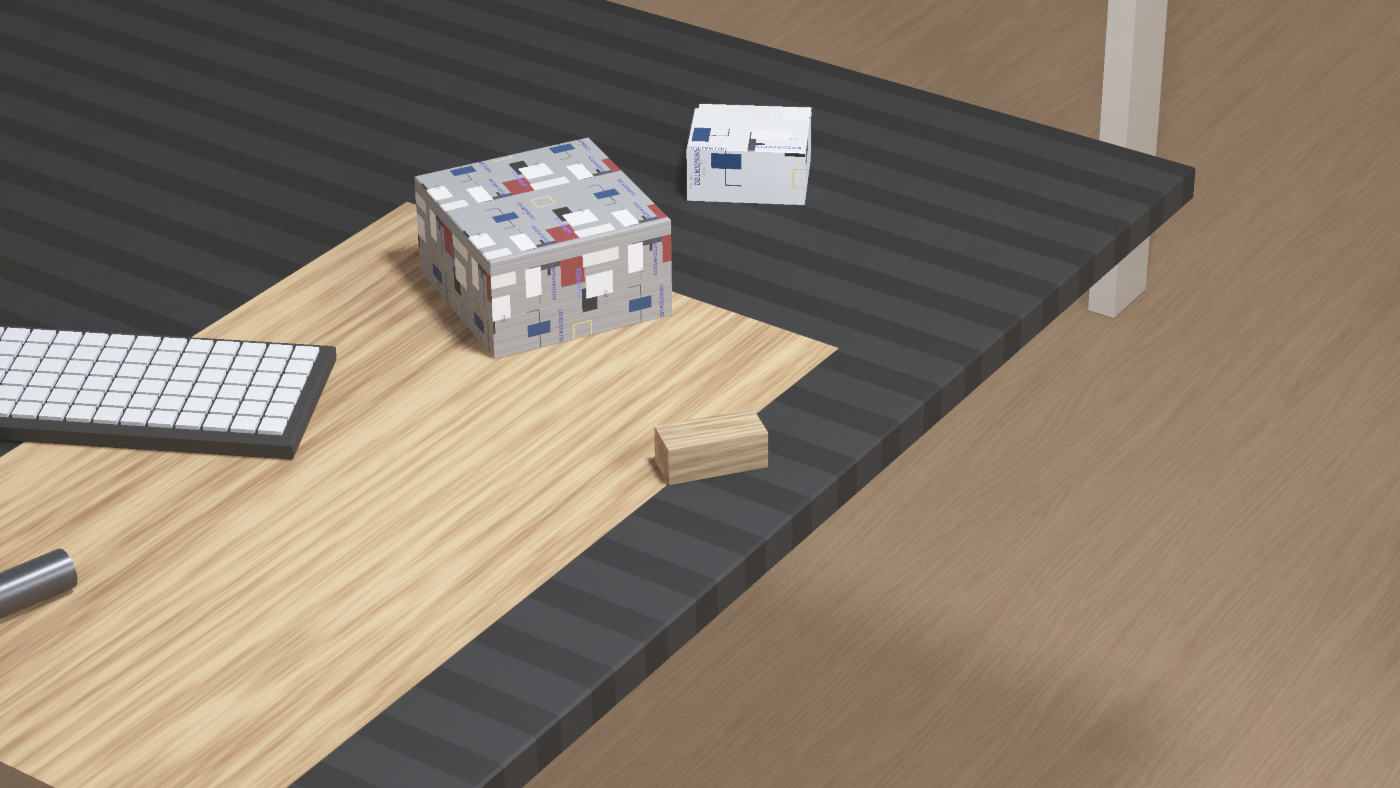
1. More than 1m between the camera and the box seen at (543, 247)? Answer yes or no.
yes
2. How distant is the block seen at (711, 446) from the box seen at (543, 247) in meters?
0.22m
3. Find the distance between the block seen at (711, 446) and the camera. Answer in meters.
2.15m
4. Figure out whether the surface at (474, 68) or the surface at (654, 407) is nearer the camera.
the surface at (654, 407)
5. Given 3m, is the surface at (123, 388) nearer the camera than that? Answer yes or no.
yes
6. What's the camera's distance to the surface at (778, 160) in meters?
2.46m
7. Find the depth of the surface at (85, 566). Answer in meters.
2.08m
